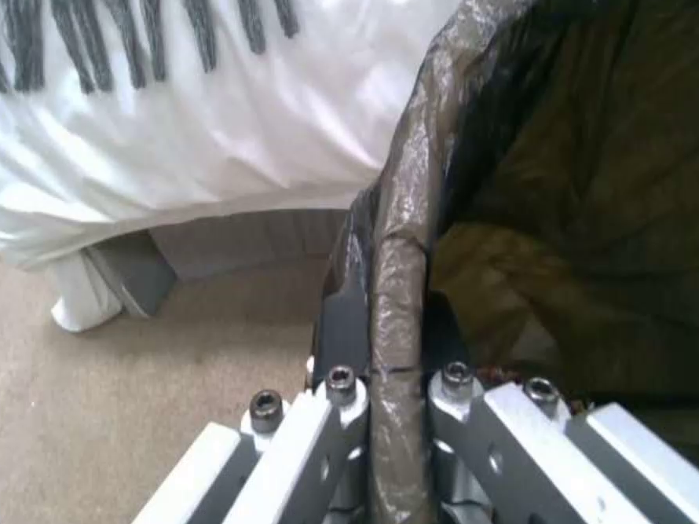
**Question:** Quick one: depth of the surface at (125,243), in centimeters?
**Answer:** The depth is 70.4 centimeters.

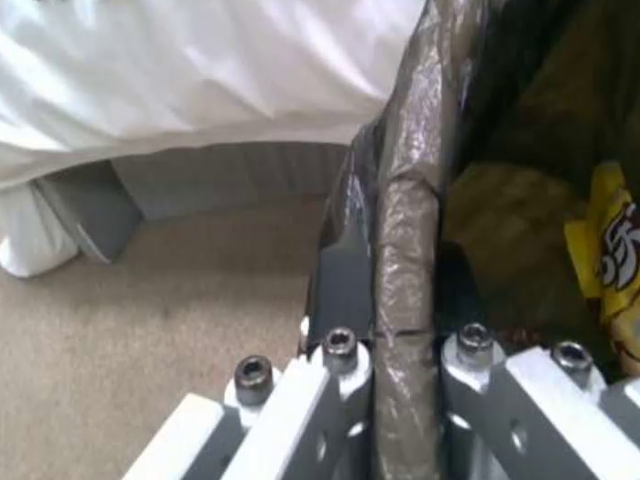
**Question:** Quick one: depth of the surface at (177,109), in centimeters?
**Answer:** The depth is 47.0 centimeters.

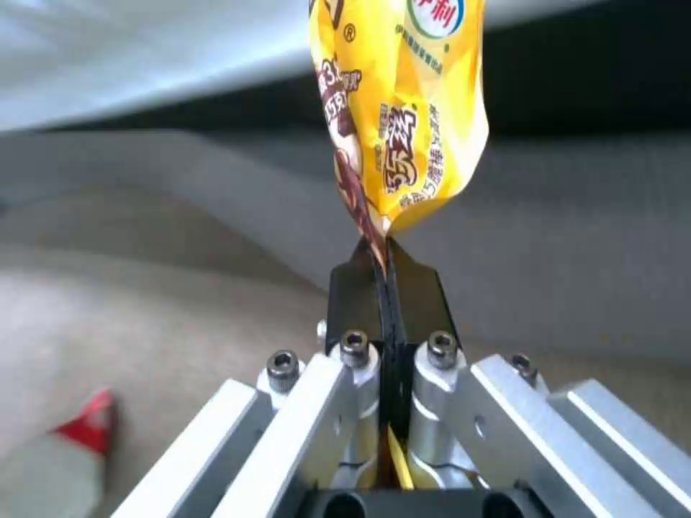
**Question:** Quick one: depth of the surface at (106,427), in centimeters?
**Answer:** The depth is 47.9 centimeters.

